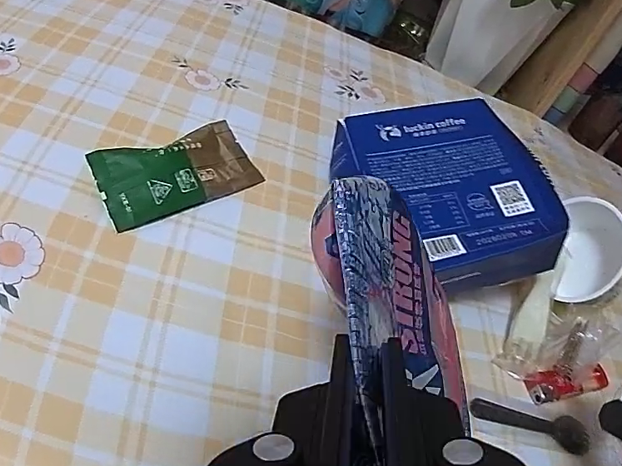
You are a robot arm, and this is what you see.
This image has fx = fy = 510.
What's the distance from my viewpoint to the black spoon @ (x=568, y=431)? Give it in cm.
approx. 30.8 centimeters
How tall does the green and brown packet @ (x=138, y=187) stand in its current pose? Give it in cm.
approx. 1.8 centimeters
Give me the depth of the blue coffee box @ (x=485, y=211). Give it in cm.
approx. 32.2 centimeters
